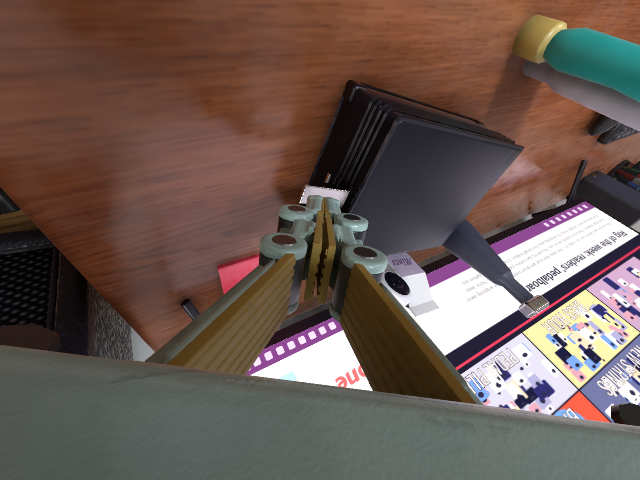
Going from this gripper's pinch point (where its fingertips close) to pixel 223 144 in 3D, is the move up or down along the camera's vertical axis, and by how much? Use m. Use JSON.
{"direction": "up", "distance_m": 0.066}

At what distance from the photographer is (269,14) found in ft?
0.59

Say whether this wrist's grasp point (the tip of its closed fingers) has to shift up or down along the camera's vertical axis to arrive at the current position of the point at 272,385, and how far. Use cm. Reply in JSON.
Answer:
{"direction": "down", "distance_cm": 2.6}

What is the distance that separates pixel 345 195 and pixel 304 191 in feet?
0.13

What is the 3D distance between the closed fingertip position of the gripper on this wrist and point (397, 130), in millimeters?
88

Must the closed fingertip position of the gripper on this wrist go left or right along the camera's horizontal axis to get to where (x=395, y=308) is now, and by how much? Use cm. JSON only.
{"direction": "right", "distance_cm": 2.4}

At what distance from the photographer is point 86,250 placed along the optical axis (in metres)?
0.23

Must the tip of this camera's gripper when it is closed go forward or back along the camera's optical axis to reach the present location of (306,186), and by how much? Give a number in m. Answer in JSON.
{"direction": "forward", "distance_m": 0.023}

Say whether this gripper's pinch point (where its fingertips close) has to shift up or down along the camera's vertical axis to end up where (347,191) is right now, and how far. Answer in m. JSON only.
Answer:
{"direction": "up", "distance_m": 0.031}

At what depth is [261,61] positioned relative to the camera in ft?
0.64

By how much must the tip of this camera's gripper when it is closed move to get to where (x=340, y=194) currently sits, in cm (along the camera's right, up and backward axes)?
(1.7, 2.9, -4.0)

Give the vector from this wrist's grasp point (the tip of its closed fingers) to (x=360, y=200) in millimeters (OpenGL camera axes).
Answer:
(34, 24, -40)

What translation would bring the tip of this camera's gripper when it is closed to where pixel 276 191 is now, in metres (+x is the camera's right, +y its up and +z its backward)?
(-0.045, 0.039, -0.085)

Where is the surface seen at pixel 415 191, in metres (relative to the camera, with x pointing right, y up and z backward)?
(0.093, 0.047, -0.272)

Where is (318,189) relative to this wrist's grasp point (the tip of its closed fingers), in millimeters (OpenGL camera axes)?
(-2, 31, -29)

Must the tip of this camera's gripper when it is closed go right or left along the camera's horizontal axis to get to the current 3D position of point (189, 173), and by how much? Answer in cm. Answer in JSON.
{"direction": "left", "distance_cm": 10.6}

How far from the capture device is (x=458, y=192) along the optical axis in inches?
12.49

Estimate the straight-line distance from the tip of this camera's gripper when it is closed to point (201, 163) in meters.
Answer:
0.11
